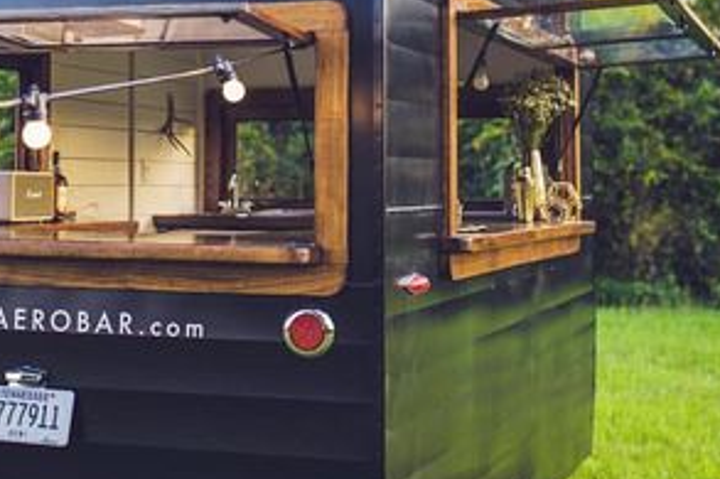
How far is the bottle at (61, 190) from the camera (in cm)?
589.1
